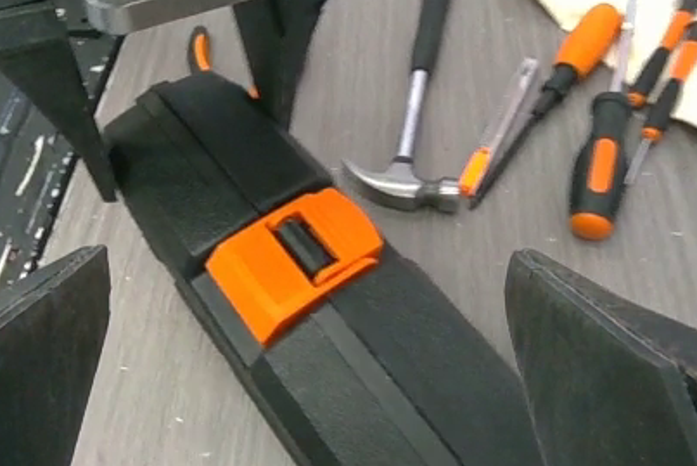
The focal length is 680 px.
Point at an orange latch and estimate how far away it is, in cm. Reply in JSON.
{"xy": [256, 271], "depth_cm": 22.7}
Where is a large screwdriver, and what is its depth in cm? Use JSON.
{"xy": [583, 49], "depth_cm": 44.7}
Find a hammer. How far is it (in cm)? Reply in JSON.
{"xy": [395, 187], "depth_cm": 40.5}
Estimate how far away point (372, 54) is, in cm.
49.3
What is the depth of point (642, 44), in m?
0.45
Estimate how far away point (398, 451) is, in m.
0.19
